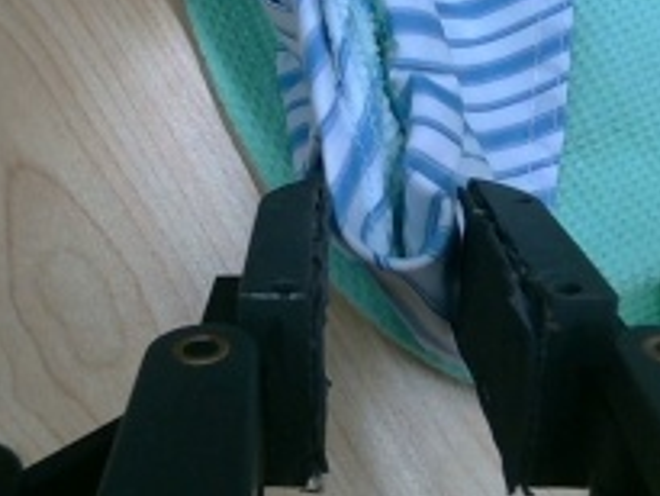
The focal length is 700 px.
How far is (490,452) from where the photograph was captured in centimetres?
14.3

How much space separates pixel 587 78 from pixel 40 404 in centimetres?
13.1

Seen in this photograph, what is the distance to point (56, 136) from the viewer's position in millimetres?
144

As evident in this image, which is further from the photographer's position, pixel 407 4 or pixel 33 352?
pixel 33 352

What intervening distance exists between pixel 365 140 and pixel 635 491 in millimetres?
52

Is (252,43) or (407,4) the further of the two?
(252,43)

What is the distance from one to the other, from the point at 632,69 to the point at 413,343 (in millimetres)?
79

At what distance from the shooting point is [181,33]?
0.505 feet

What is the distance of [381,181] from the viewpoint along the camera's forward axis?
95 mm

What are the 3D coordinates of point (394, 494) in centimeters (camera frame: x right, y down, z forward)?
(1.2, 4.7, 13.8)

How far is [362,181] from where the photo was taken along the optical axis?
0.306 ft

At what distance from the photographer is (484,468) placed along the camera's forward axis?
14.2 cm

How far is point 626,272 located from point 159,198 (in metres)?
0.098

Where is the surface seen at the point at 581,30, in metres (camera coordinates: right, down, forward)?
(0.056, -0.049, 0.153)

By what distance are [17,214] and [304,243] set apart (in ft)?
0.271

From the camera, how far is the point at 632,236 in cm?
14.7

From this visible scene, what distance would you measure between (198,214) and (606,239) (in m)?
0.086

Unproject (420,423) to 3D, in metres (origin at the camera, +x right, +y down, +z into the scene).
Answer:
(0.018, 0.035, 0.142)

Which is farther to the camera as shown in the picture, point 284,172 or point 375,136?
point 284,172

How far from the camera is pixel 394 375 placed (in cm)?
14.3

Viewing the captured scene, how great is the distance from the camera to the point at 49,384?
133 millimetres
